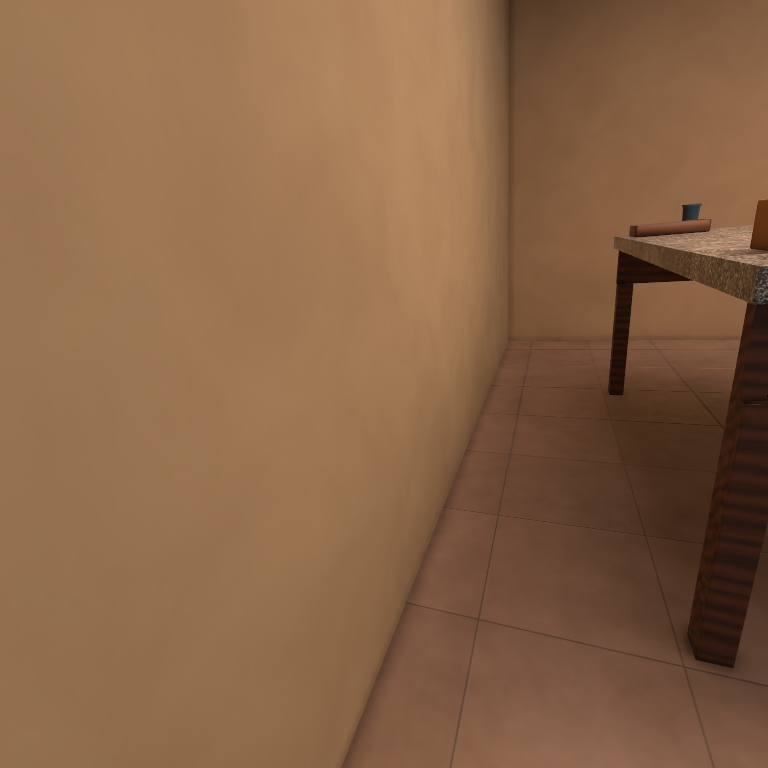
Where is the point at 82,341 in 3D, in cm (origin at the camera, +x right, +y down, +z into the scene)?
(-24.1, -3.4, 33.8)

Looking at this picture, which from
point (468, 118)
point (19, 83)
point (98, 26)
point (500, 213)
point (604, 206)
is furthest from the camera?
point (604, 206)

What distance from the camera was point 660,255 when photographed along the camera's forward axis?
1.267 meters

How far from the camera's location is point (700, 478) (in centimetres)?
158.5

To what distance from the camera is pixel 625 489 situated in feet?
5.131

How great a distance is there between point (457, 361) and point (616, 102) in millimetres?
2638

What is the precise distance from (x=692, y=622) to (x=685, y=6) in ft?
11.948

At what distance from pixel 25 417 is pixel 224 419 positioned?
0.660ft

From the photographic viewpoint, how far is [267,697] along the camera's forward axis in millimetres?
585

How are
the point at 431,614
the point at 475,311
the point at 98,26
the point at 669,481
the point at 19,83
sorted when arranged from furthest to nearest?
the point at 475,311 > the point at 669,481 > the point at 431,614 > the point at 98,26 > the point at 19,83

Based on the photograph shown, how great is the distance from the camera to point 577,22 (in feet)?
9.551

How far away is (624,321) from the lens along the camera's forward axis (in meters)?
2.266

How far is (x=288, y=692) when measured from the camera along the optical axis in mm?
633

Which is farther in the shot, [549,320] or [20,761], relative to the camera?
[549,320]

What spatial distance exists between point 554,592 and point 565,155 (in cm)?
319.6

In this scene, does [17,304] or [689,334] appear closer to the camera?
[17,304]

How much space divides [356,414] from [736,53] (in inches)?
144.39

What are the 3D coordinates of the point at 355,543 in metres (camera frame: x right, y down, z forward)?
(-0.057, 0.318, 0.843)

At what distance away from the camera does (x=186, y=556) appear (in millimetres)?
444

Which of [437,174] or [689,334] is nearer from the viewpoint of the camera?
[437,174]

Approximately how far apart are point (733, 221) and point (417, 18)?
3023mm

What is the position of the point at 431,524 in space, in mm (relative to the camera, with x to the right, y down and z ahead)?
(159, 469, 1409)

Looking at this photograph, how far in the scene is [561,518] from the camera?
1.444 meters
